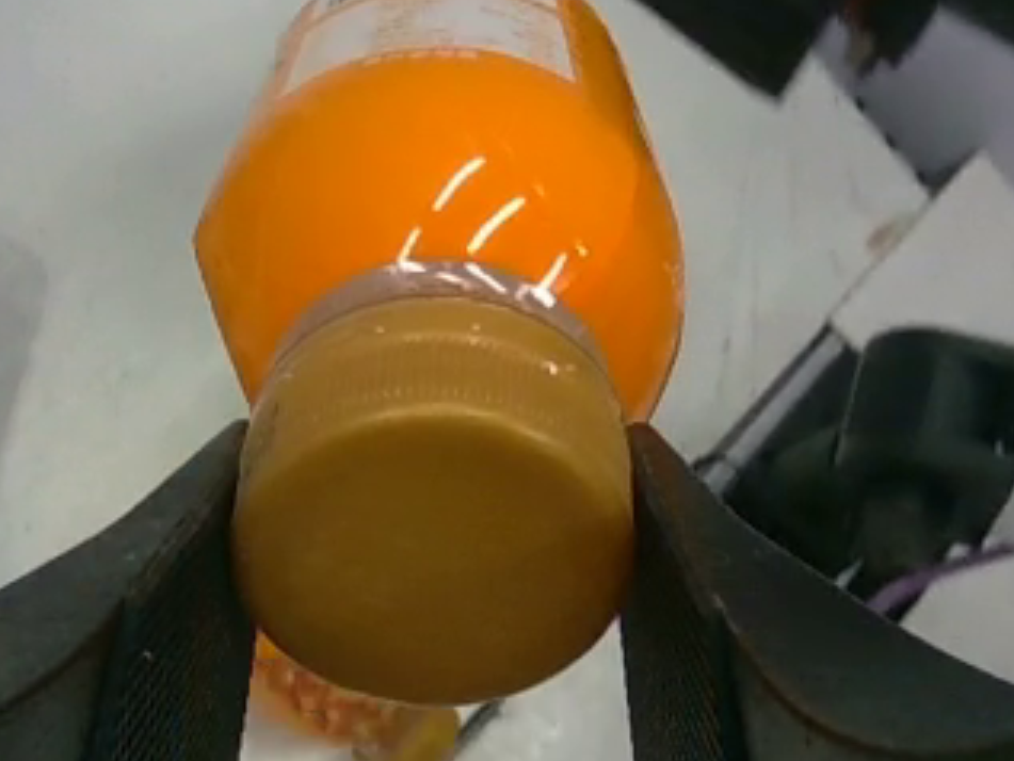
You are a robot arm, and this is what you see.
Tell me if the tan screw cap at [433, 532] would slide into a 9 centimetres opening without touching the sides. Return a boolean.
True

Camera-to-tan screw cap at [433, 532] range? Measure in centimetres. A rough figure will do. Leave out the unit.
12

